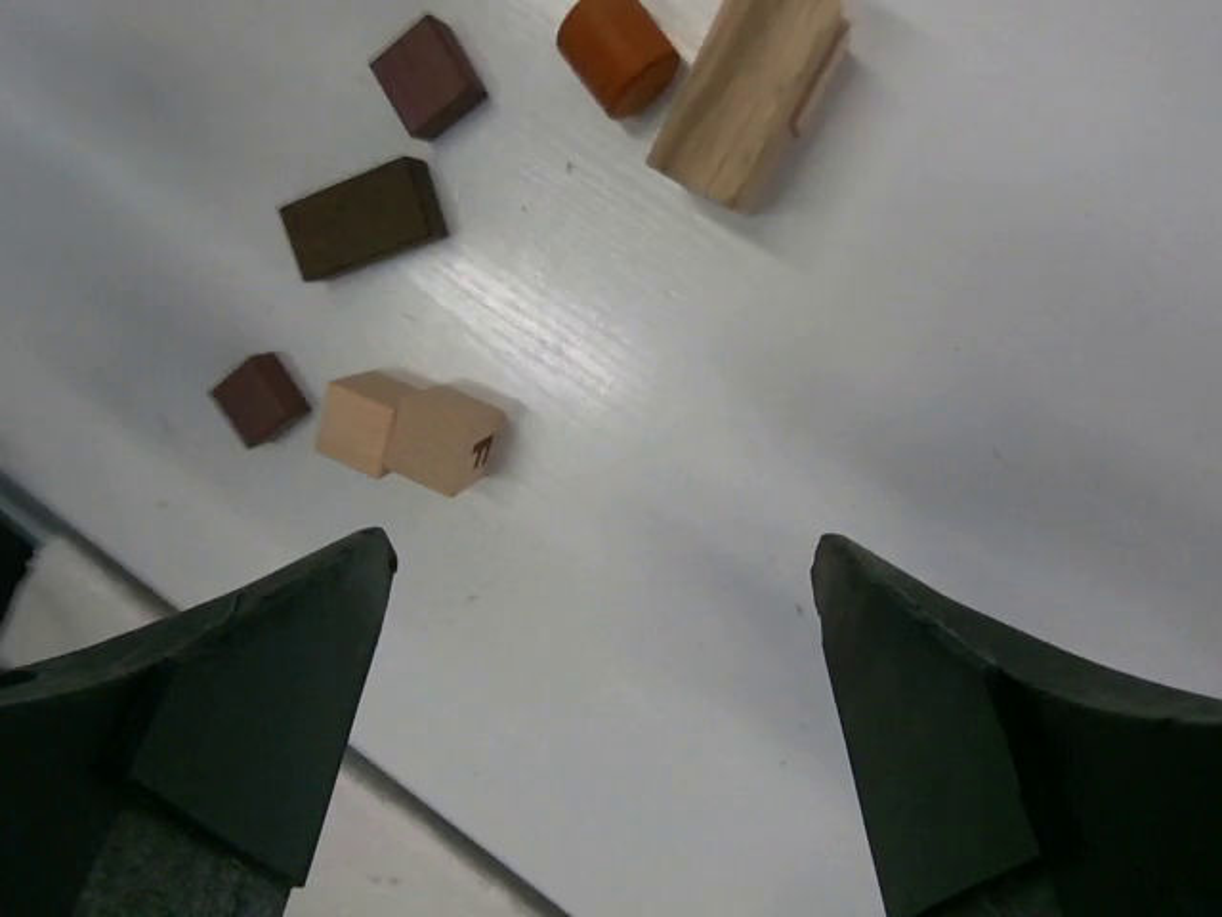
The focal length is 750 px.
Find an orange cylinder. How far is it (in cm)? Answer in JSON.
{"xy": [608, 39], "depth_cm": 22.8}
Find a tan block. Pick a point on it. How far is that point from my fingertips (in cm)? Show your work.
Where the fingertips would meet: at (599, 548), depth: about 14.9 cm
Tan block: at (443, 430), depth: about 27.7 cm
Forward = object depth - fingertip depth = 27.7 - 14.9 = 12.8 cm
Right of the fingertips: about -6.2 cm
Down from the fingertips: about -2.7 cm
Straight-line distance = sqrt(forward^2 + right^2 + down^2) = sqrt(12.8^2 + (-6.2)^2 + (-2.7)^2) = 14.5 cm
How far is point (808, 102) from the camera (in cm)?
21.8
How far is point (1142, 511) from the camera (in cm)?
24.6
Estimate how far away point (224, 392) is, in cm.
31.2
